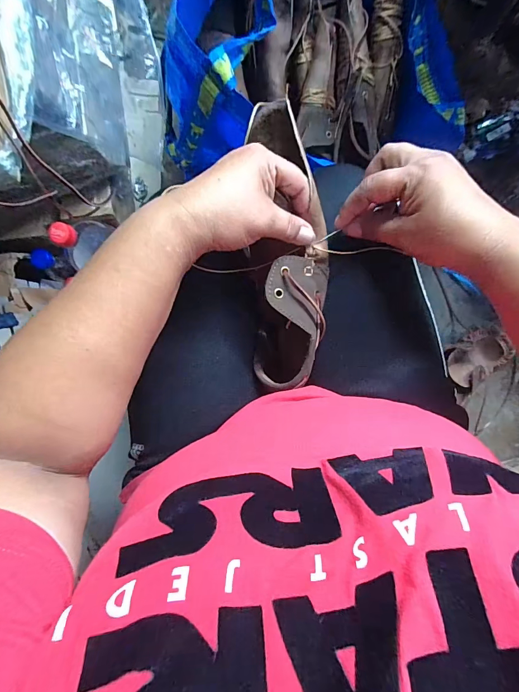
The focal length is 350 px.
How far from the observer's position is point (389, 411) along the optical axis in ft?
0.893

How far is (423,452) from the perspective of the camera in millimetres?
199

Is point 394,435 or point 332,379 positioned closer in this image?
point 394,435

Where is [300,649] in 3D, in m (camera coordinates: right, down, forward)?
(0.017, 0.126, 0.134)

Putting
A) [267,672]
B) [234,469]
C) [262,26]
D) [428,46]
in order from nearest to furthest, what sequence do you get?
[267,672]
[234,469]
[262,26]
[428,46]

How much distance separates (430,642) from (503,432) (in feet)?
2.553

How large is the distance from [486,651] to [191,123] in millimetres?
540

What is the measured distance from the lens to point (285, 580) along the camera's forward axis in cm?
15.1

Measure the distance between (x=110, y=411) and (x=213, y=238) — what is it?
140 millimetres

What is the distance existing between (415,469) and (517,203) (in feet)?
2.220

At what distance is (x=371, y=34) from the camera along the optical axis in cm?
53.2

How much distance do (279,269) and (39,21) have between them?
387mm

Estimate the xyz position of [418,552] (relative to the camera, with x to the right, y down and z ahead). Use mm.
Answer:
(69, 90, 142)

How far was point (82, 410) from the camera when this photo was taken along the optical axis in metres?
0.223

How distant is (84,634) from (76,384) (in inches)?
5.19

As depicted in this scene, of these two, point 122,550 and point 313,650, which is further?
point 122,550

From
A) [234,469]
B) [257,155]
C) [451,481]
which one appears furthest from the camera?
[257,155]

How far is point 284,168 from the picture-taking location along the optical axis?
272 millimetres

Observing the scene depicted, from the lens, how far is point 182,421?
13.65 inches

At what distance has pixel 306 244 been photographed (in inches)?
12.17

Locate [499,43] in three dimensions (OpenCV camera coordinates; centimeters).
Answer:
(30.2, -37.6, 44.7)

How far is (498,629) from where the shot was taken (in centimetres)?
12.2

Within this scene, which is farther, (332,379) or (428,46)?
(428,46)
